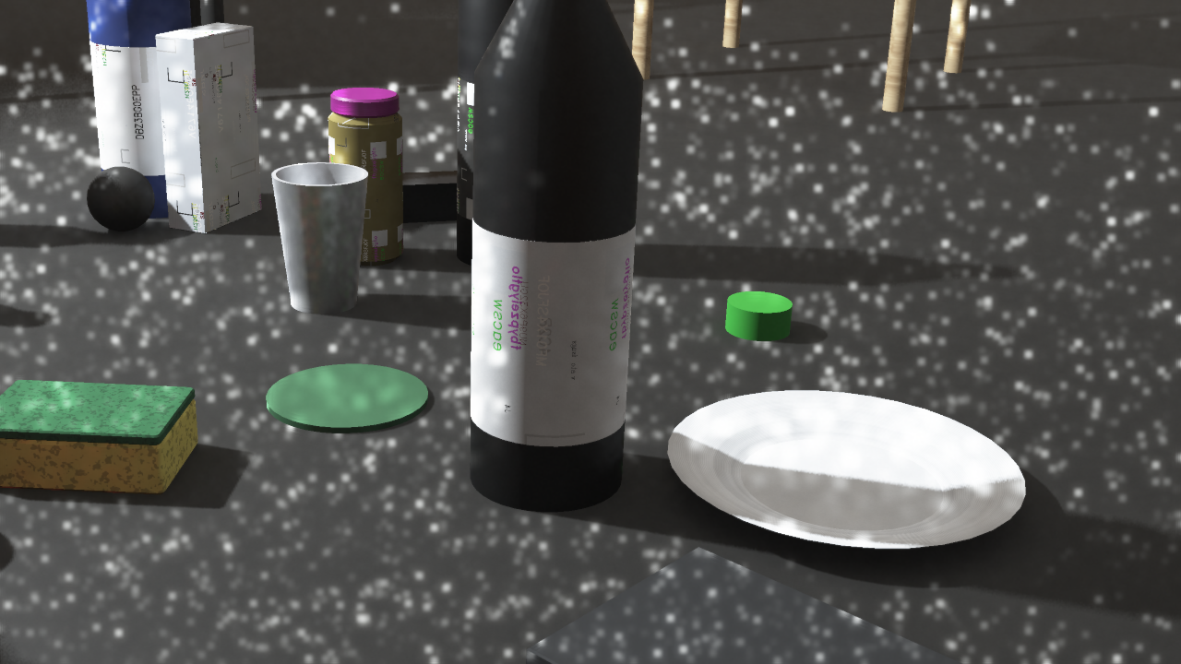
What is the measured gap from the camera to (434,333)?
0.998 meters

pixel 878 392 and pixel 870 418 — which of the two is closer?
pixel 870 418

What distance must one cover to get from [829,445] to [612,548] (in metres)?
0.186

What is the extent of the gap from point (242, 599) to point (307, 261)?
399 millimetres

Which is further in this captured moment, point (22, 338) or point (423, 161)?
point (423, 161)

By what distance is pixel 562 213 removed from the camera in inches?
27.12

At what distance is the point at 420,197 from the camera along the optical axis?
1.257 metres

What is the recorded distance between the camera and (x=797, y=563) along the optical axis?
70.8 cm

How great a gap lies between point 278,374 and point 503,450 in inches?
9.39

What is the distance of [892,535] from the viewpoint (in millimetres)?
718

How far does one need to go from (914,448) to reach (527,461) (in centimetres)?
24.8

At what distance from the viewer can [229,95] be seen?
120.4 centimetres

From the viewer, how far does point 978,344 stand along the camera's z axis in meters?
1.022

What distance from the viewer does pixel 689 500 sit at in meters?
0.769

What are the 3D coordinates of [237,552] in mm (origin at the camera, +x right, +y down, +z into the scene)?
(-180, 113, 695)

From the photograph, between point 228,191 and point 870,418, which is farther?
point 228,191

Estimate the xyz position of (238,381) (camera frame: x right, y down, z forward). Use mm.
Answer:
(-233, 33, 901)
